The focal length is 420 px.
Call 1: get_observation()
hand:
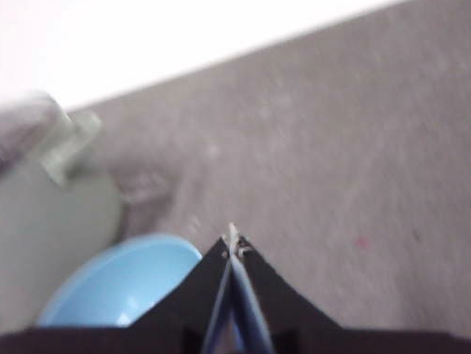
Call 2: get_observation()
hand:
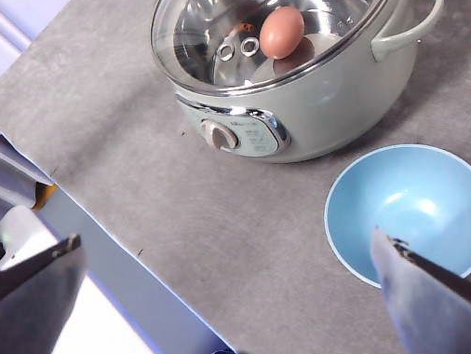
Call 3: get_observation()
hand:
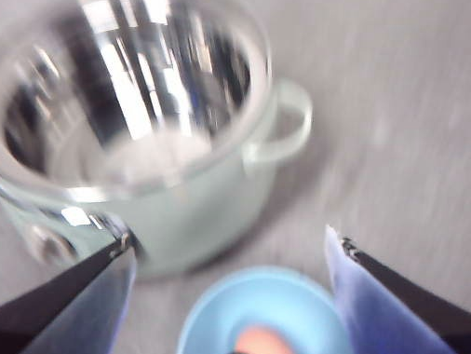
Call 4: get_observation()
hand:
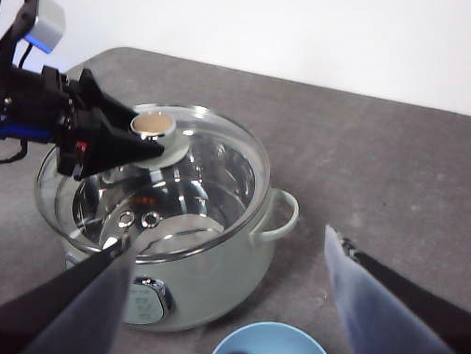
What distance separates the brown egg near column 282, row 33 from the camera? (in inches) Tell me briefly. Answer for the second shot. Around 16.4 inches.
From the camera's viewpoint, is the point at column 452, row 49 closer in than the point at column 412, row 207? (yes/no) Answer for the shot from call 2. no
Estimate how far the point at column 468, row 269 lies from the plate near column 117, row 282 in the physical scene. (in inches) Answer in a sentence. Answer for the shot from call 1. My estimate is 9.3 inches.
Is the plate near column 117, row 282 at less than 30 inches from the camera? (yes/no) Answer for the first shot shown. yes
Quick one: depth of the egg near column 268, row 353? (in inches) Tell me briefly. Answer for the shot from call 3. Roughly 11.8 inches.
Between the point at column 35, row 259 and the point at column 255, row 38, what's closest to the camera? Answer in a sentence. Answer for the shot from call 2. The point at column 35, row 259 is closer.
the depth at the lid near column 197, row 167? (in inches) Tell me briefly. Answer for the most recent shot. 21.7 inches.
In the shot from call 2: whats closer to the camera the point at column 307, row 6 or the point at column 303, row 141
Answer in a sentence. Pretty sure it's the point at column 303, row 141.
